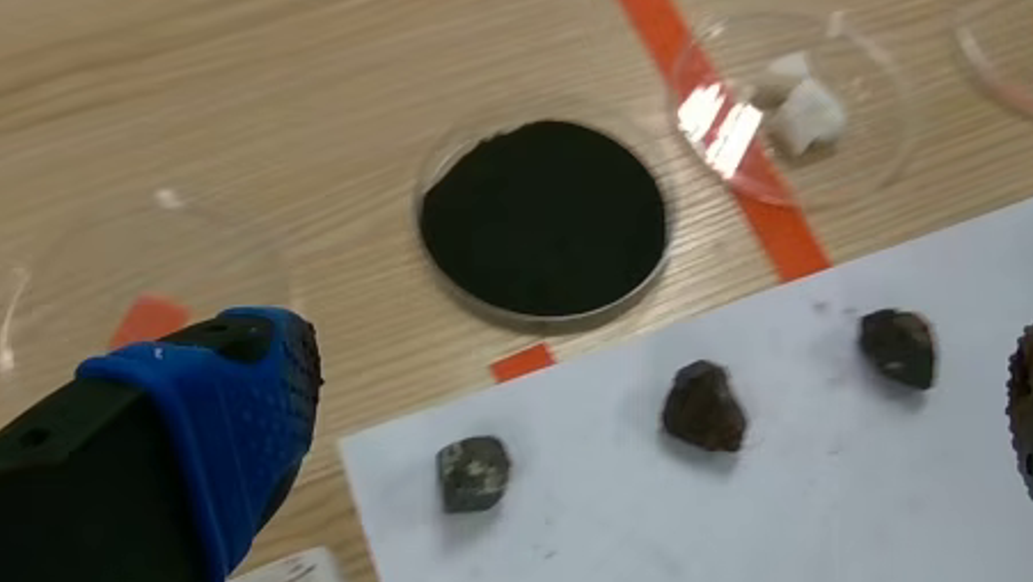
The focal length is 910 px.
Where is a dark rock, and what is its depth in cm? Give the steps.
Pixel: (706, 420)
Opposite edges: (694, 445), (725, 369)
Size in pixels = sqrt((725 - 694)**2 + (445 - 369)**2) = 82 px
Real size ~ 2.5 cm
Depth = focal length * real size / size in pixels = 910 * 2.5 / 82 = 27.7 cm
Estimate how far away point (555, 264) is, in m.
0.300
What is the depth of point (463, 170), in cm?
31.4
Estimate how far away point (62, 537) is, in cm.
7.4
